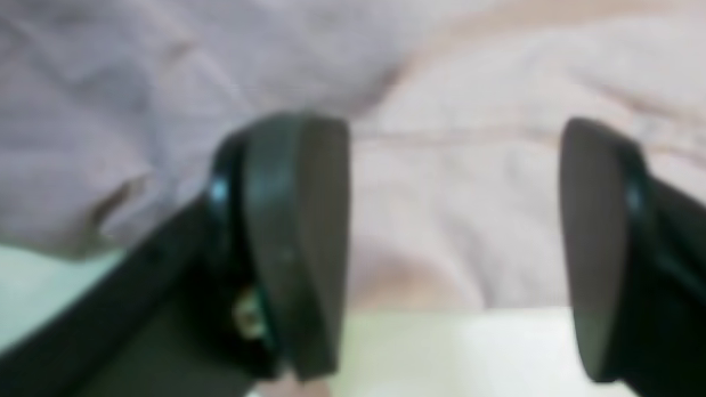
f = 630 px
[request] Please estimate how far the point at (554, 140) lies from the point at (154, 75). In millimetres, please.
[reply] 107 millimetres
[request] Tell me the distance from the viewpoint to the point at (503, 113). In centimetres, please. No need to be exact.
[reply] 17 centimetres
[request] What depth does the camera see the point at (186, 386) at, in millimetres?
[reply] 81 millimetres
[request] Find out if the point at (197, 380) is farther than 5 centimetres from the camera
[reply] Yep
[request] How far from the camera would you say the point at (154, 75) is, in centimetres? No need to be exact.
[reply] 17 centimetres
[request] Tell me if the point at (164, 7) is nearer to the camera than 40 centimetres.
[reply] Yep
